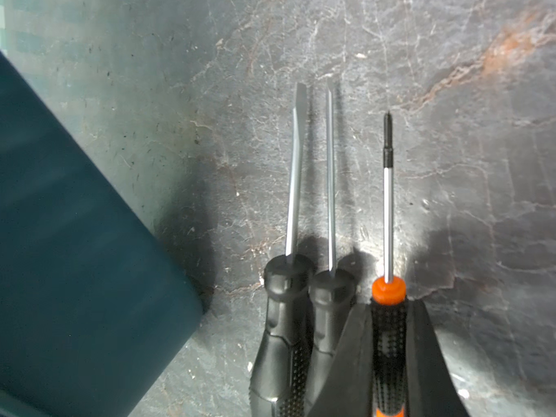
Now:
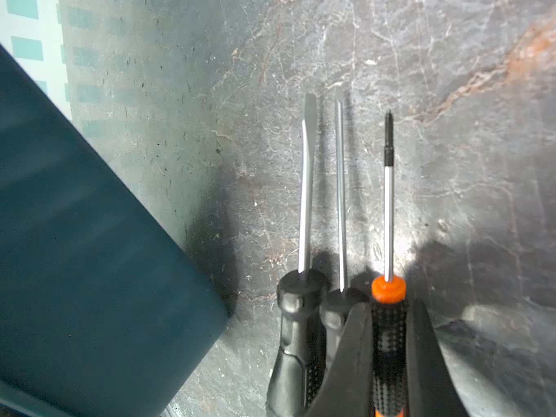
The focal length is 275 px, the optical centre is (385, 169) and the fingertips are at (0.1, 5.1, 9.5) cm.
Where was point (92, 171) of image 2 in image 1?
[67, 154]
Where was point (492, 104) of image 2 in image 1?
[470, 94]
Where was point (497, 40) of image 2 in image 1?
[475, 39]
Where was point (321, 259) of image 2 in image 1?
[306, 244]
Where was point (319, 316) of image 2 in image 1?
[307, 295]
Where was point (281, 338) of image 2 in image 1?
[267, 322]
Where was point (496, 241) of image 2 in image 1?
[473, 214]
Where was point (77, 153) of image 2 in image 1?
[49, 133]
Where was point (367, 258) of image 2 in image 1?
[354, 240]
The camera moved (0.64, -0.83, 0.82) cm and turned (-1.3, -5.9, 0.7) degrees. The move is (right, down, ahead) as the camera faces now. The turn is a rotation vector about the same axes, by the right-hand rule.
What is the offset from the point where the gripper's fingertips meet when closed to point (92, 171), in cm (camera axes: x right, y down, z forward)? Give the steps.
Same point in image 1: (67, 154)
Lens distortion: small
Without the rotation = (67, 154) rotated by (1.3, 5.9, -0.7) degrees = (126, 153)
Disparity in x = 126 − 92 = 34 px
Pixels from centre = 126 − 385 = -259 px
Depth = (focal length × move right − pixels from centre × move ahead) ÷ disparity = (275 × 0.64 − (-259) × 0.82) ÷ 34 = (176 − (-212.38)) ÷ 34 = 388.38 ÷ 34 = 11.4 cm
Right of the camera = (x − centre x) × depth ÷ focal length = (92 − 385) × 11.4 ÷ 275 = -12.1 cm
Down from the camera = (y − centre y) × depth ÷ focal length = (171 − 169) × 11.4 ÷ 275 = 0.1 cm
Offset = (right, down, depth) − fingertips = (-12.1, 0.1, 11.4) − (0.1, 5.1, 9.5) = (-12.2, -5.0, 1.9) cm
Would closing now pinch that exact spot? no
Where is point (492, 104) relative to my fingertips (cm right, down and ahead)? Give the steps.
Same point in image 1: (470, 94)
Lens distortion: small
Without the rotation = (470, 94) rotated by (1.3, 5.9, -0.7) degrees = (502, 83)
Disparity in y = 83 − 104 = -21 px
Pixels from centre = 83 − 169 = -86 px
Depth = (focal length × move down − pixels from centre × move ahead) ÷ disparity = (275 × (-0.83) − (-86) × 0.82) ÷ (-21) = (-228.25 − (-70.52)) ÷ (-21) = -157.73 ÷ (-21) = 7.5 cm
Right of the camera = (x − centre x) × depth ÷ focal length = (492 − 385) × 7.5 ÷ 275 = 2.9 cm
Down from the camera = (y − centre y) × depth ÷ focal length = (104 − 169) × 7.5 ÷ 275 = -1.8 cm
Offset = (right, down, depth) − fingertips = (2.9, -1.8, 7.5) − (0.1, 5.1, 9.5) = (2.8, -6.9, -2.0) cm
Would closing now pinch that exact spot? no
